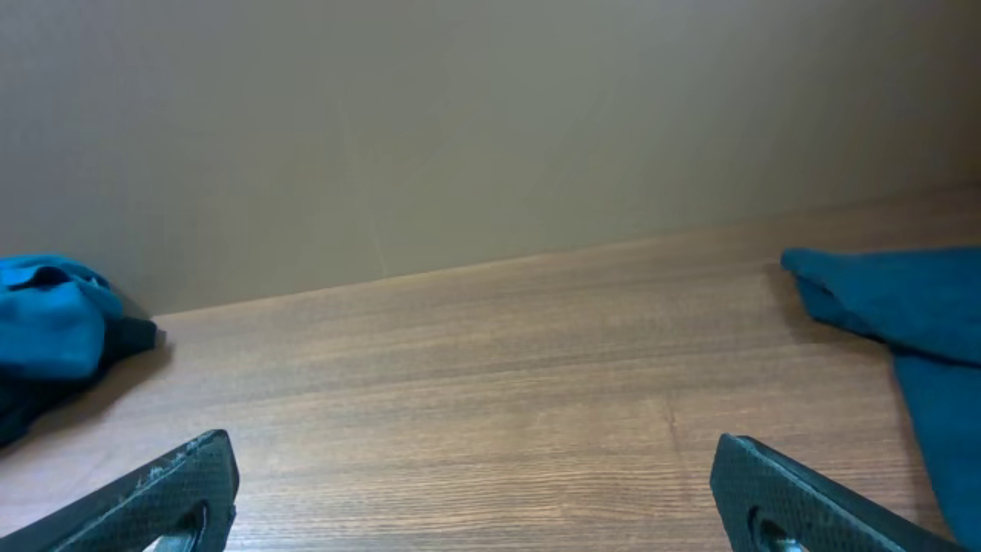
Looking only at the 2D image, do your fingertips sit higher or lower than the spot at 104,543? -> higher
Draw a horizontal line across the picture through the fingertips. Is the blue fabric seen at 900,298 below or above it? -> above
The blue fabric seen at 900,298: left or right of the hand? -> right
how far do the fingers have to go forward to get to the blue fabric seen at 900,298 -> 10 inches
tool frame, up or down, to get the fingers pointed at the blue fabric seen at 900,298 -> down
